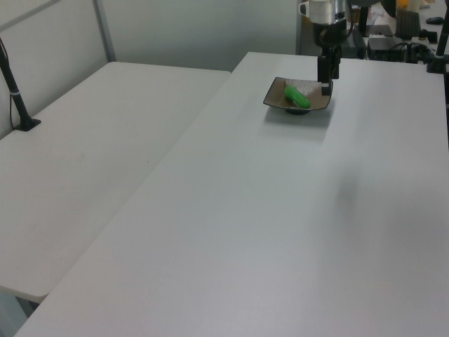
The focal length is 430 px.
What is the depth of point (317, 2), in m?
0.924
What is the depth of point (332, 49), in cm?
98.6
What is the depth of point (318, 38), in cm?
97.9
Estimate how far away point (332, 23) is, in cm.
95.0
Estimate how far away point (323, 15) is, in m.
0.931
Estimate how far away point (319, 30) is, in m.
0.964
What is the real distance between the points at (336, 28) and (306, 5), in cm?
9.2
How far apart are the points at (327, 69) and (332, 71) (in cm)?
3.4
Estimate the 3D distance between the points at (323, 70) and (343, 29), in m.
0.098
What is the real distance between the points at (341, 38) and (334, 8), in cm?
7.6
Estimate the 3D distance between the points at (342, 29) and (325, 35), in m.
0.039
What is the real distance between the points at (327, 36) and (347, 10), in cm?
6.9
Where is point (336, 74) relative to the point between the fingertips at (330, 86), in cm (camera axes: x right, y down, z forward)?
2.0, -3.3, 2.3
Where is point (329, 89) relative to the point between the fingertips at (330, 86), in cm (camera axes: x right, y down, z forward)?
-1.5, 1.7, -4.7
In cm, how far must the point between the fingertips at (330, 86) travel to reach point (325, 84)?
5.7
